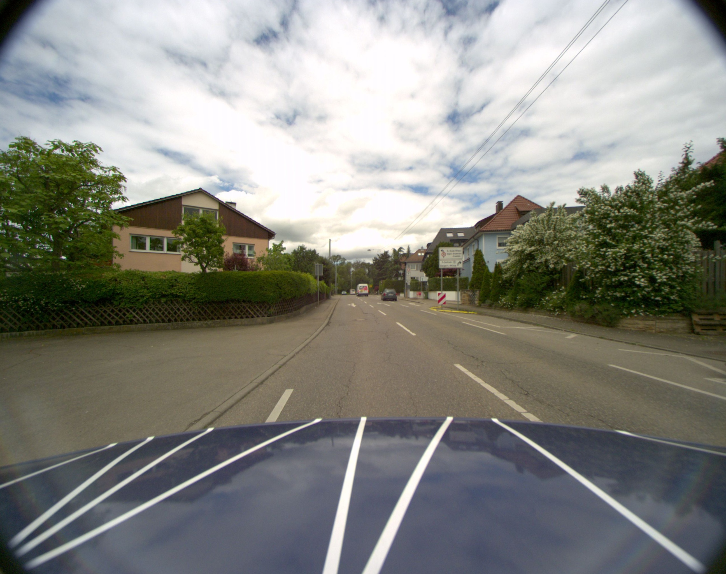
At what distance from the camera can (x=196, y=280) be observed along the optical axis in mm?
9860

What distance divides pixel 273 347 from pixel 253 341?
136cm

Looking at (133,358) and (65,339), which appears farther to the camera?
(65,339)

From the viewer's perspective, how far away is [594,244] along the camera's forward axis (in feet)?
29.9

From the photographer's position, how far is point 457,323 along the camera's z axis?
11675mm

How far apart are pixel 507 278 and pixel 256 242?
62.9ft

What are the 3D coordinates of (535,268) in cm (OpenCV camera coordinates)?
(889, -109, 1324)

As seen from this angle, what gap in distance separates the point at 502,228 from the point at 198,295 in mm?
28551

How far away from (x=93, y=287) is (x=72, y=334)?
1.81 m

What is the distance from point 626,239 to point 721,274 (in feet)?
10.1

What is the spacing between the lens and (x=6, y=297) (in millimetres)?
8009

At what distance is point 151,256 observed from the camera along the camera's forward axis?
60.1 feet

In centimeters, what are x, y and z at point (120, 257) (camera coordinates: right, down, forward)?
(-1365, -181, 1425)

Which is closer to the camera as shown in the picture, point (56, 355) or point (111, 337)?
point (56, 355)

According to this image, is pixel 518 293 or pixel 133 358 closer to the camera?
pixel 133 358

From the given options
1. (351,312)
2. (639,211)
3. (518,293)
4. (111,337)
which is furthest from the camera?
(351,312)

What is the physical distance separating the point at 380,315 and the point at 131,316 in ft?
36.8

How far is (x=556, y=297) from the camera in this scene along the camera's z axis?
12.1 metres

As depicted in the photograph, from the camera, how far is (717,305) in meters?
7.95

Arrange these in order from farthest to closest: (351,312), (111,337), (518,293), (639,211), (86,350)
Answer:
(351,312)
(518,293)
(111,337)
(639,211)
(86,350)

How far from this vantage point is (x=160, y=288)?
9.43m

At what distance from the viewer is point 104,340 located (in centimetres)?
867

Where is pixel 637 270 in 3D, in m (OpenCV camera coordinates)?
(8.88, -0.63, 8.30)
